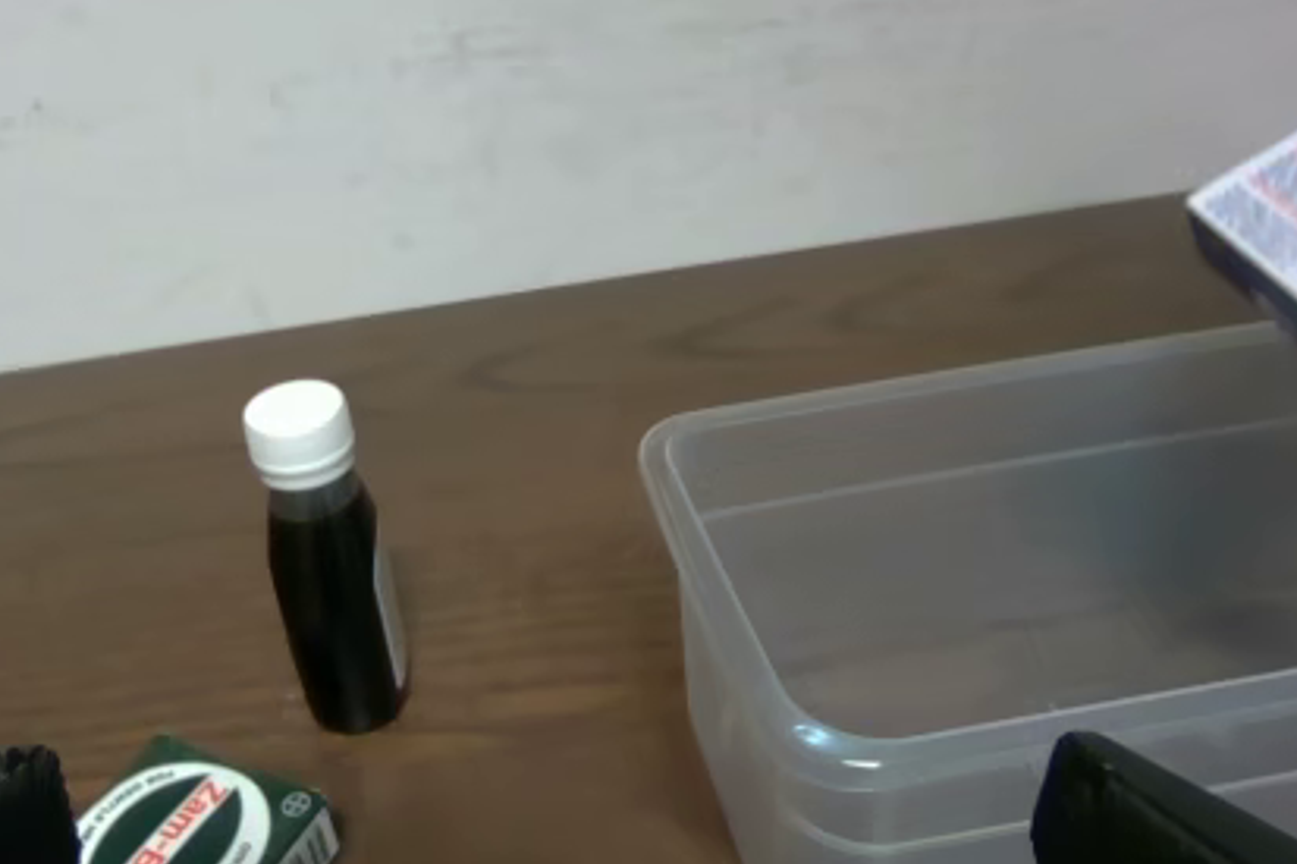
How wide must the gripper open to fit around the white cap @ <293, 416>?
I'd put it at 3.0 centimetres.
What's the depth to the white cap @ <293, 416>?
Roughly 29.8 centimetres from the viewpoint.
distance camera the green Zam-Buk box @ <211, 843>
About 27.9 centimetres from the camera.
